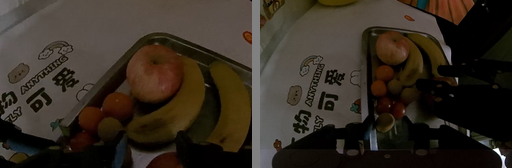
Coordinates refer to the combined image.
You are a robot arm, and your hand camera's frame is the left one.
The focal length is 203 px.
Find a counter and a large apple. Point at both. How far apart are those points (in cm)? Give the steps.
Counter: at (149, 12), depth ≈ 35.7 cm
Large apple: at (155, 74), depth ≈ 20.6 cm
Gap across the image ≈ 12.5 cm
Depth gap = 35.7 − 20.6 = 15.1 cm
Straight-line distance = √(gap across the image² + depth gap²) = √(12.5² + 15.1²) = 19.6 cm
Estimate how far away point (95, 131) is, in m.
0.195
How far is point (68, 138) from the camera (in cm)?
20.1
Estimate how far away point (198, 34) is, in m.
0.329
